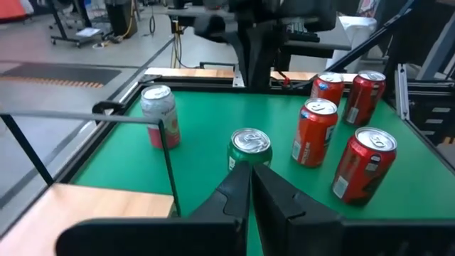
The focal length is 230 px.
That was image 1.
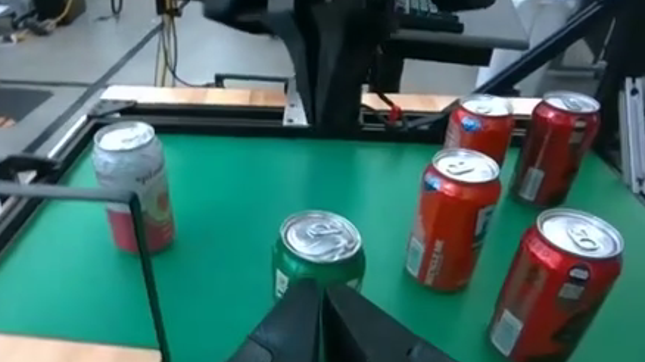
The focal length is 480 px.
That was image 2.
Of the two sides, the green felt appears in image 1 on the left.
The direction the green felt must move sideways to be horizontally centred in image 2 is right.
